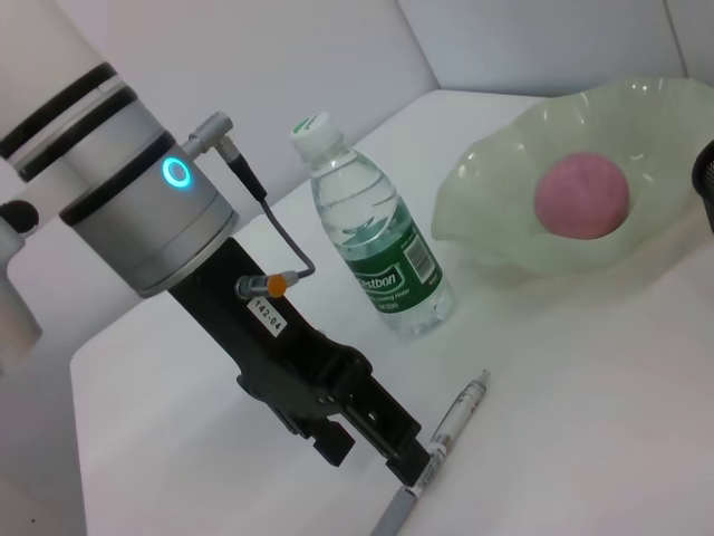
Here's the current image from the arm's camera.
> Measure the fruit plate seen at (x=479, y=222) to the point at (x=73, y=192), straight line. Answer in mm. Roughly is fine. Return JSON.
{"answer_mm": 342}
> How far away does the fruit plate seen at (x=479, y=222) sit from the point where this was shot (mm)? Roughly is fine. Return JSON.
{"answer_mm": 550}
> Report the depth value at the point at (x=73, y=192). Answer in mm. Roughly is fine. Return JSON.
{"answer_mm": 285}
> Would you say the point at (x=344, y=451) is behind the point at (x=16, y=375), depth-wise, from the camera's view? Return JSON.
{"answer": false}
